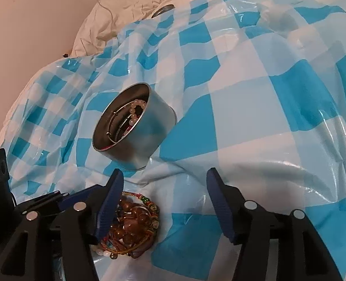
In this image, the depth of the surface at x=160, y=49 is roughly 30.5 cm.
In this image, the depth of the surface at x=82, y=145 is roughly 27.3 cm.
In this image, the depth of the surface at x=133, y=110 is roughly 23.4 cm.
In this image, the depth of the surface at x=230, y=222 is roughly 7.3 cm.
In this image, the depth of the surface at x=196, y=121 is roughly 14.7 cm.
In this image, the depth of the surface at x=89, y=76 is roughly 50.8 cm.
